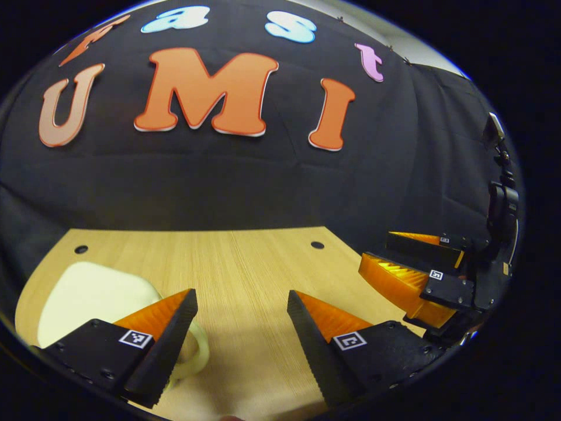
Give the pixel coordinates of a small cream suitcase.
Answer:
(99, 297)

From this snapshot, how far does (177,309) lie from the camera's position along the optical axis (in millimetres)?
100

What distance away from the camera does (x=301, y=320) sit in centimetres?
11.9

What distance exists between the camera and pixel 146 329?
6.6 centimetres

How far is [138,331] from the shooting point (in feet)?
0.203

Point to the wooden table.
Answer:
(234, 262)

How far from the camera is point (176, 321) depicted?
0.085 metres

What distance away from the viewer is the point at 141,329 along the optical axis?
0.212 feet

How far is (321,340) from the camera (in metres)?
0.078

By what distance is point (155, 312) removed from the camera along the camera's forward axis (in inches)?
3.48
